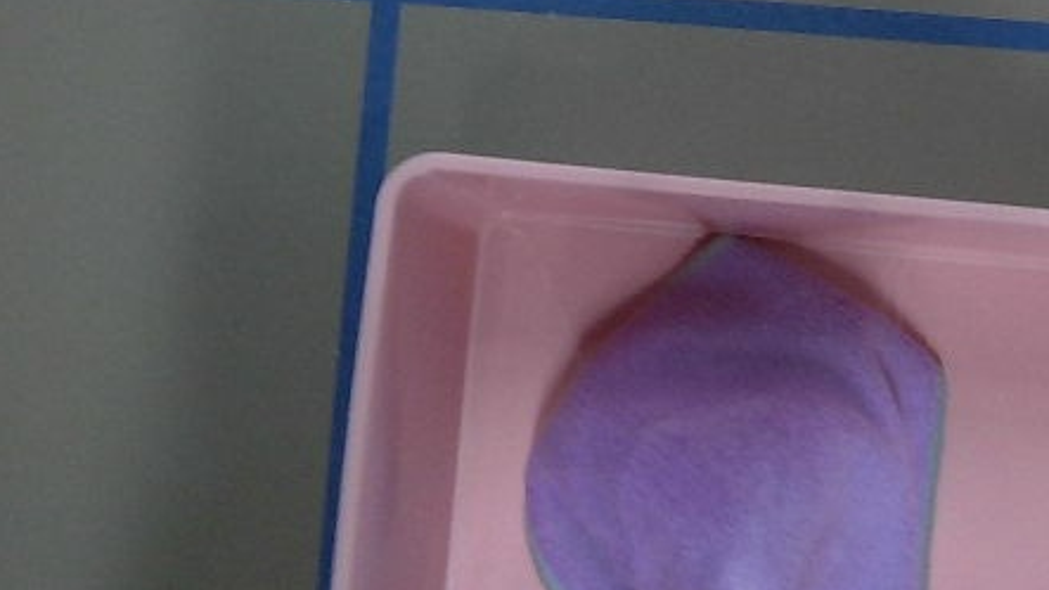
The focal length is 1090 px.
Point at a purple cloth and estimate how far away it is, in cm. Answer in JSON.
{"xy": [737, 453], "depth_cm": 30.0}
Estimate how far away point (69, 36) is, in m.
0.380
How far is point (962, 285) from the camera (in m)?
0.368
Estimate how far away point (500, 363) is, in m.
0.366
